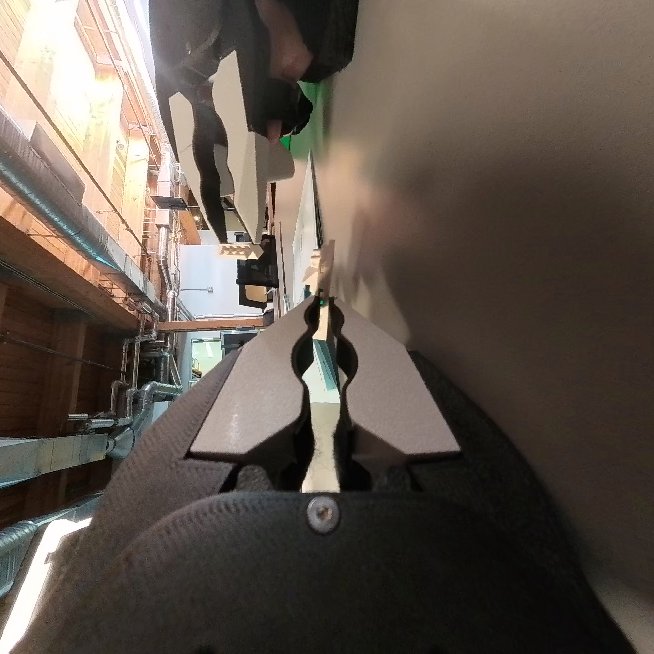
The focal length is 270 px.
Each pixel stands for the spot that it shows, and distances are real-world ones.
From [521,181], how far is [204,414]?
95mm

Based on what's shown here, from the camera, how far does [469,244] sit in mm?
76

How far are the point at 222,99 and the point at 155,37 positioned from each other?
7.1 cm

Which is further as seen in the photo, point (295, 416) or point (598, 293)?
point (295, 416)

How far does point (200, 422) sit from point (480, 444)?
0.070 m

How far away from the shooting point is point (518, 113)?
0.060 metres

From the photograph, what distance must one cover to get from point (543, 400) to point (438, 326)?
3.8 cm

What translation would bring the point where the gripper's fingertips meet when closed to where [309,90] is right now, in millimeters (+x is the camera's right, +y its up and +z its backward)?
(-17, 218, -119)

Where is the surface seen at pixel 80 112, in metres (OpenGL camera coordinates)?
(-3.882, 3.368, -4.316)

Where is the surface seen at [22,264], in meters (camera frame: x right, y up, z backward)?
(-2.863, 0.591, -2.579)

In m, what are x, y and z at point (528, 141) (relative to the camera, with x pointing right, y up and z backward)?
(0.043, 0.040, -0.059)

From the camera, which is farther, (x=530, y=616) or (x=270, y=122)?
(x=270, y=122)

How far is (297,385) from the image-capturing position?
0.268 ft

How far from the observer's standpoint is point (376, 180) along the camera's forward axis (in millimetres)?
132

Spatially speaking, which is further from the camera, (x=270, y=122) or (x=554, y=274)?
(x=270, y=122)

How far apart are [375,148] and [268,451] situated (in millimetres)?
139

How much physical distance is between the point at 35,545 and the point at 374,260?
2.238 feet

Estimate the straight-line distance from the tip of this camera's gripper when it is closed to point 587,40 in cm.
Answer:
11.9

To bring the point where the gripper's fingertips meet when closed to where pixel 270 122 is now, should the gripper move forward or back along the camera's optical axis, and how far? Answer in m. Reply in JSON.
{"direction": "forward", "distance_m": 0.033}

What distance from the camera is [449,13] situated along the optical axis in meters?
0.080

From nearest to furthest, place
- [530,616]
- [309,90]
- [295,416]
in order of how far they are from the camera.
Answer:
[530,616], [295,416], [309,90]

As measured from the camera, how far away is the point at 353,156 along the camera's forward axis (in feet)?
0.531

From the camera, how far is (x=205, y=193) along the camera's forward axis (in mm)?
200

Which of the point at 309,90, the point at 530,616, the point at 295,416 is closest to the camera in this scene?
the point at 530,616

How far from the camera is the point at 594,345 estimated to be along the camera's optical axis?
4.9cm

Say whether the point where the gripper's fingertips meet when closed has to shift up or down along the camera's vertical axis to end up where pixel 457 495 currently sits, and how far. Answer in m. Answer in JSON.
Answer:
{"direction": "down", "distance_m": 0.050}

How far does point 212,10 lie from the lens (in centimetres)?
15.1
